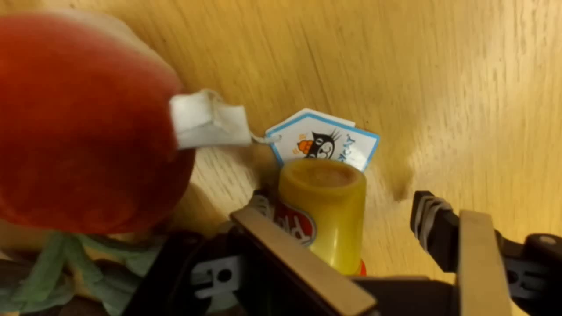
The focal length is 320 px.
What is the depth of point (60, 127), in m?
0.078
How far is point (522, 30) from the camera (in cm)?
13.4
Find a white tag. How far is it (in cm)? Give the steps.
Position in the image: (317, 137)
Opposite edges: (266, 135), (377, 143)
Span in the image = √((377 − 266)² + (143 − 135)²) = 111 px
True span ≈ 5.2 cm
Depth = focal length × true span / span in the image = 320 × 5.2 / 111 = 15.0 cm
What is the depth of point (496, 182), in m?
0.169
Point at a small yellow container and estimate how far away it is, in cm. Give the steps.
Position in the image: (322, 185)
Opposite edges: (274, 212), (362, 218)
Span in the image = √((362 − 274)² + (218 − 212)²) = 88 px
True span ≈ 3.7 cm
Depth = focal length × true span / span in the image = 320 × 3.7 / 88 = 13.5 cm
